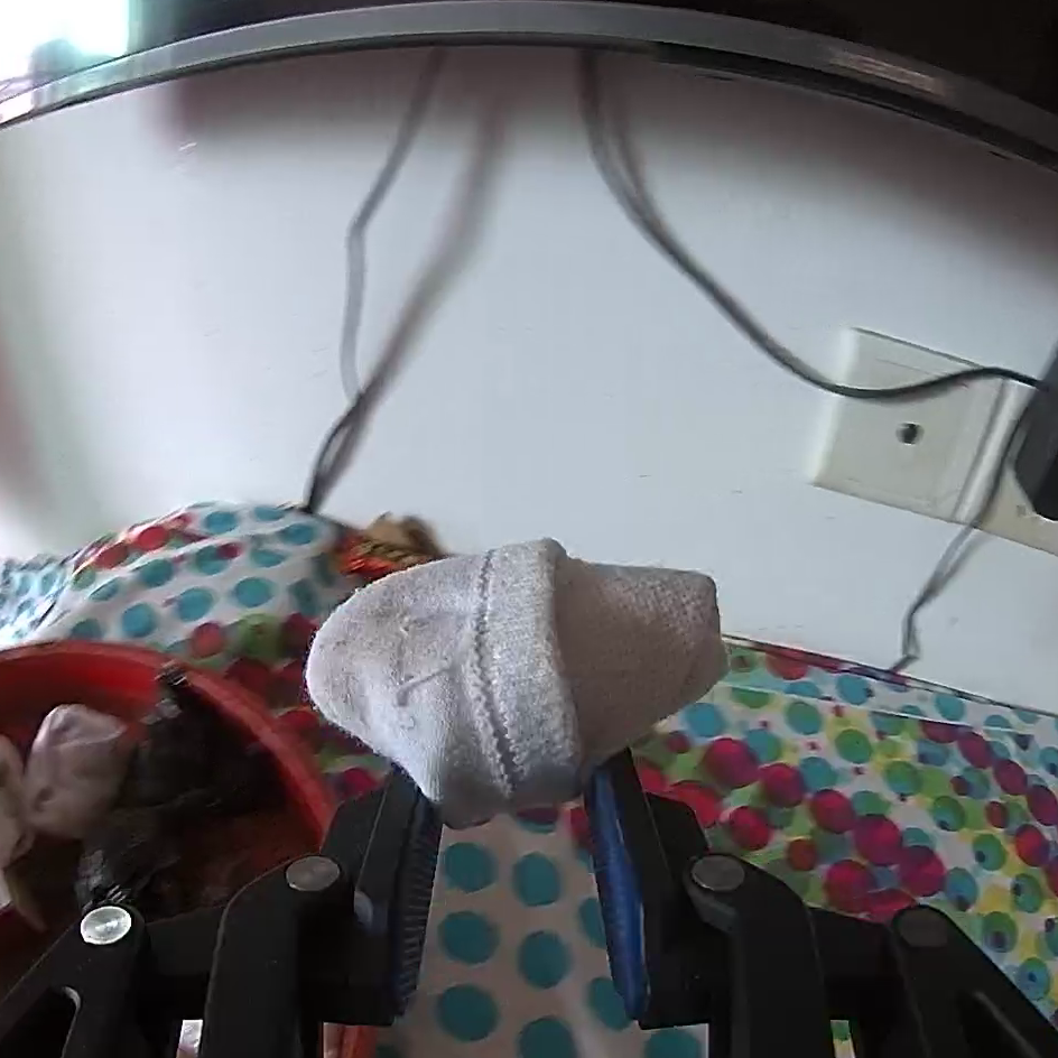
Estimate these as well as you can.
(1) I'm wondering whether the cloth at (507, 668) is less wide than 8.3 cm. Answer yes or no.
Solution: yes
(2) How long does the cloth at (507, 668) measure from end to end? Answer in a sentence.
Solution: I make the cloth at (507, 668) about 6.5 cm.
